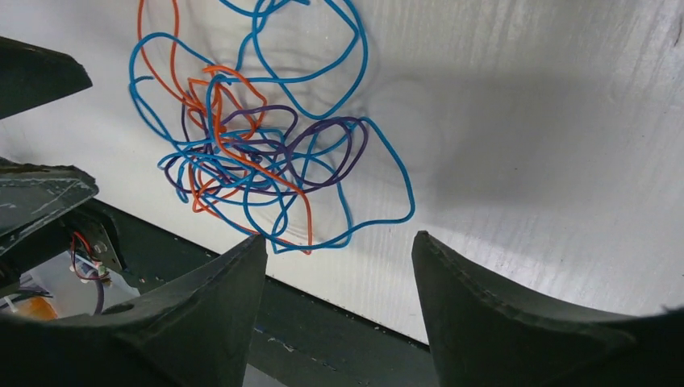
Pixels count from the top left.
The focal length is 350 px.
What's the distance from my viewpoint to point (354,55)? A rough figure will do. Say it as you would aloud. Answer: one hundred forty-three millimetres
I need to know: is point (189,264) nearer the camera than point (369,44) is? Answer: no
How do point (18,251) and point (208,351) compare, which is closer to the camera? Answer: point (208,351)
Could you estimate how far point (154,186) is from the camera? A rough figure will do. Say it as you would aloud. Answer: two hundred seventy-two millimetres
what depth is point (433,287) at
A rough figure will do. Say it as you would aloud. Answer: one hundred sixteen millimetres
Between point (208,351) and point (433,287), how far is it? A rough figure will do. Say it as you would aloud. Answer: seventy-one millimetres
